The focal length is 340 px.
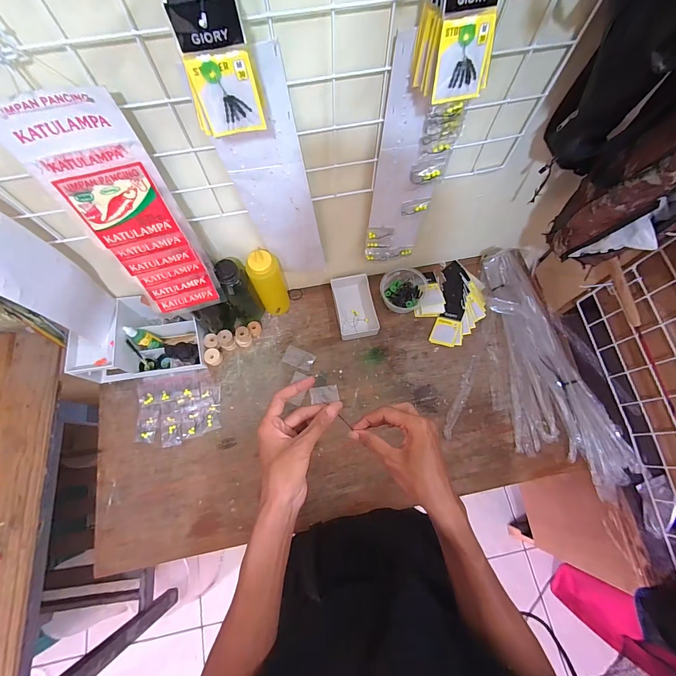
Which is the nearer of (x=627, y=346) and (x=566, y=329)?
(x=627, y=346)

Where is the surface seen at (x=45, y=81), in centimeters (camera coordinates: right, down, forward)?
(-27.6, -24.2, 32.1)

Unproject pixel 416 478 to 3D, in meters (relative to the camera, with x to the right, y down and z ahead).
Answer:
(0.083, 0.149, 0.361)

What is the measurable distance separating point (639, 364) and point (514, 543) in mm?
950

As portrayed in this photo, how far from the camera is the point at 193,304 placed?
598mm

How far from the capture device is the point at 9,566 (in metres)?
0.54

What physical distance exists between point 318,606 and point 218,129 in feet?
1.73

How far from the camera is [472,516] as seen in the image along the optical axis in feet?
4.42

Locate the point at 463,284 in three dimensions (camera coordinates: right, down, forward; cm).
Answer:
(28.3, -12.1, 77.0)

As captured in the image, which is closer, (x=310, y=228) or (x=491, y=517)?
(x=310, y=228)

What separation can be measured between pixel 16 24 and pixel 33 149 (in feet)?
0.34

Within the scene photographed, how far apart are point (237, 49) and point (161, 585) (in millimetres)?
1263

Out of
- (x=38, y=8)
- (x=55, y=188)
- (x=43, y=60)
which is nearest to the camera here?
(x=38, y=8)

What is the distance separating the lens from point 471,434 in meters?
0.68

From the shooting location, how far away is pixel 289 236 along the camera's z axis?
0.58 meters

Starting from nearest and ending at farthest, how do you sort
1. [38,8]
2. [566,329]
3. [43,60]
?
[38,8] < [43,60] < [566,329]

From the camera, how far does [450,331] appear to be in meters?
0.73

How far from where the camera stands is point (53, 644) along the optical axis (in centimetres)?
103.8

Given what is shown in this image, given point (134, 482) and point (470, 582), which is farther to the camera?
point (134, 482)

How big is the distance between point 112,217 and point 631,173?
63.6 centimetres

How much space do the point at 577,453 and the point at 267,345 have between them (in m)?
0.65

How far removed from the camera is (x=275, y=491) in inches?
14.34

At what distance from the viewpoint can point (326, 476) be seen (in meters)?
0.66
